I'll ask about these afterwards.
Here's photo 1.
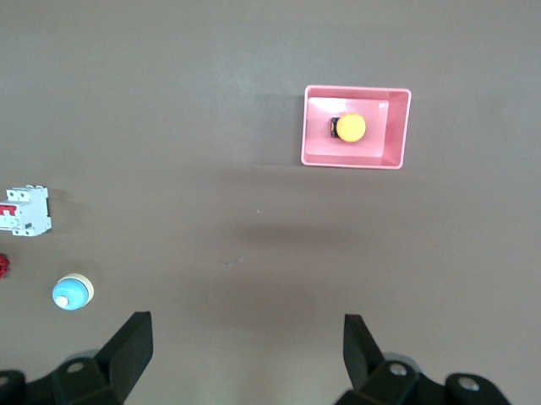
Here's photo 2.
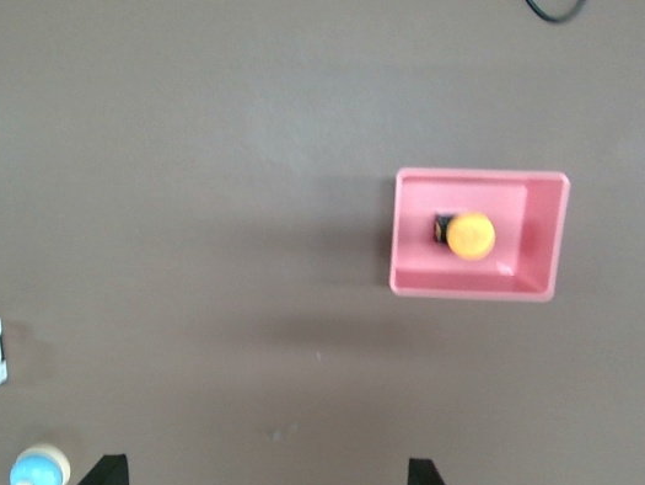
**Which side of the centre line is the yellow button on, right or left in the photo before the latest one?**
right

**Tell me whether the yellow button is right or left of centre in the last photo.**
right

